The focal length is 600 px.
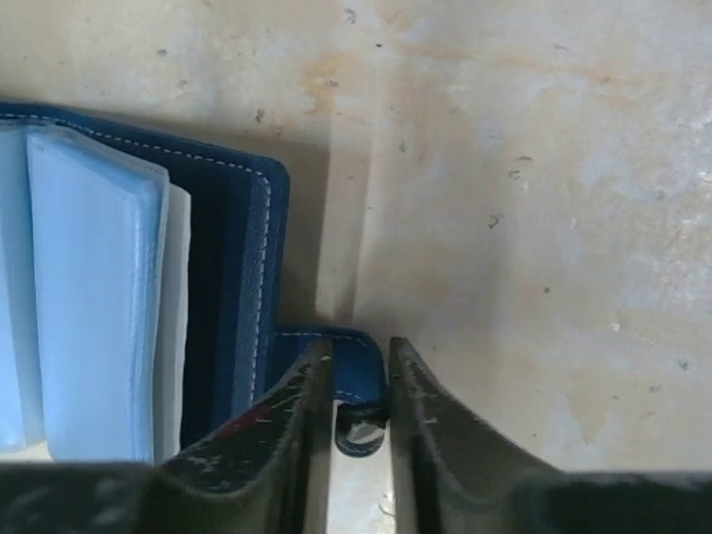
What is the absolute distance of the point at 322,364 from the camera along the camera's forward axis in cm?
13.1

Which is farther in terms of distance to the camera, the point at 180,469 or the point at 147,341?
the point at 147,341

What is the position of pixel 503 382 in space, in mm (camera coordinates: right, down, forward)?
(37, 29, 148)

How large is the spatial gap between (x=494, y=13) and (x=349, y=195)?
5.1 centimetres

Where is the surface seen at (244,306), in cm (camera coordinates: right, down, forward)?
(-2.7, 1.0, 14.7)

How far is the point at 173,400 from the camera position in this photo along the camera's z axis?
0.437ft

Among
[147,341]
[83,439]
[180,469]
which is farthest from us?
[83,439]

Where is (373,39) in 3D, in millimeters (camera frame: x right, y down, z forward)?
(4, -50, 131)

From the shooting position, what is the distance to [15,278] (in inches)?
5.75

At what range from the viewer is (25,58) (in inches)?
6.17

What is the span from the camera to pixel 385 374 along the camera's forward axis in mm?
151

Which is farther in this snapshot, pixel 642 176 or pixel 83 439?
pixel 83 439

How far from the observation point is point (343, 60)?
0.441 ft

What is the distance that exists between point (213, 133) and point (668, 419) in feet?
0.427

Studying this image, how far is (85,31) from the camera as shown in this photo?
0.490ft

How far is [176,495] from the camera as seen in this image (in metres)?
0.040

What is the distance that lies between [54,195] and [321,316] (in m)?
0.068

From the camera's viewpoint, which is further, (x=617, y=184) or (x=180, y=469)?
(x=617, y=184)

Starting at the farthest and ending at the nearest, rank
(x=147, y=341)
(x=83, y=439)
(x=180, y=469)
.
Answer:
(x=83, y=439)
(x=147, y=341)
(x=180, y=469)

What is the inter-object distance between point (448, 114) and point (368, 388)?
0.069 meters

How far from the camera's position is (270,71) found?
140mm

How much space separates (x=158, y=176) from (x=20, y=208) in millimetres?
48

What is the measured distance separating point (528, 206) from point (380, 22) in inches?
2.04
